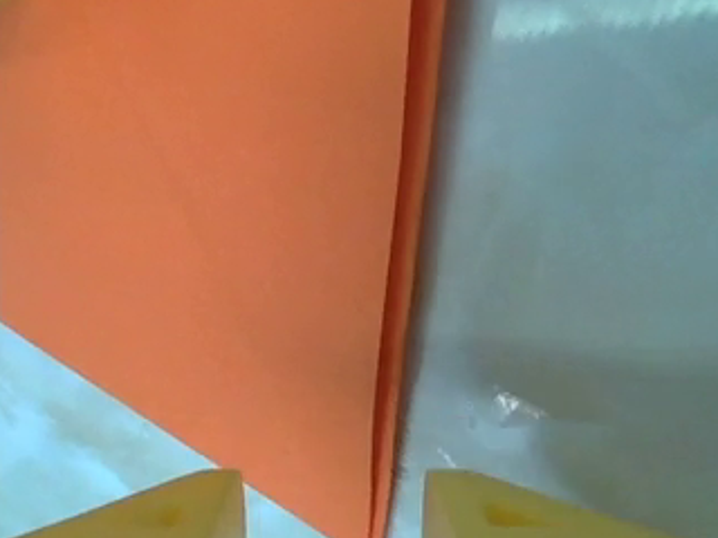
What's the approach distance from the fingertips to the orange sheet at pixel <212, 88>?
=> 4.3 centimeters
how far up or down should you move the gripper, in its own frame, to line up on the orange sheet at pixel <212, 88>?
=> Up: 3.2 centimeters
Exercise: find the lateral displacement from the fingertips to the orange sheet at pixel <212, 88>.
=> Left: 1.6 centimeters
